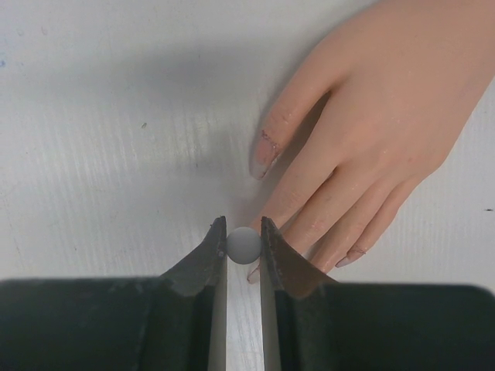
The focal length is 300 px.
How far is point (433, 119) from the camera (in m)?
0.137
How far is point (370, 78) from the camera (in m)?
0.133
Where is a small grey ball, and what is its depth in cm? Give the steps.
Position in the image: (243, 239)
Opposite edges: (244, 227), (244, 263)
Size in the image = 263 - 227 = 36 px
Real size ~ 1.6 cm
Depth = focal length * real size / size in the image = 300 * 1.6 / 36 = 13.3 cm
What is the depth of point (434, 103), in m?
0.135
